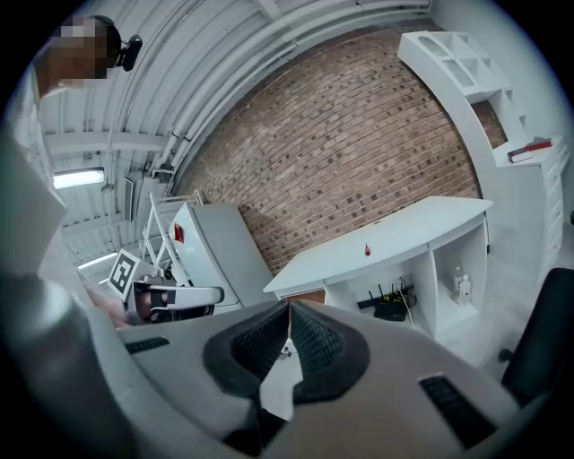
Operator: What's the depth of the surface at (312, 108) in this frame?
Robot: The depth is 91.8 centimetres.
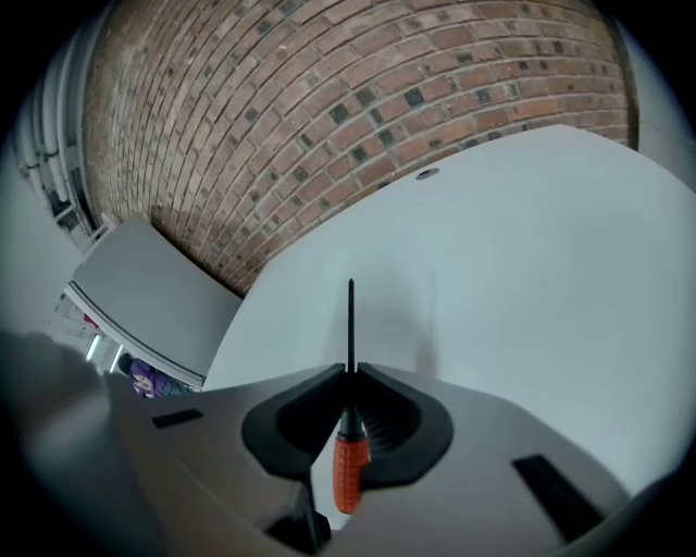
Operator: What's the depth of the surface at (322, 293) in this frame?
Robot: The depth is 28.5 centimetres.
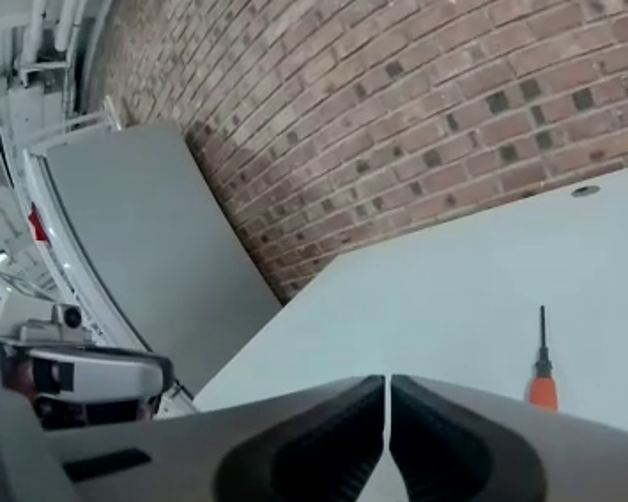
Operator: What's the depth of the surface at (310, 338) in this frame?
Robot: The depth is 51.4 centimetres.
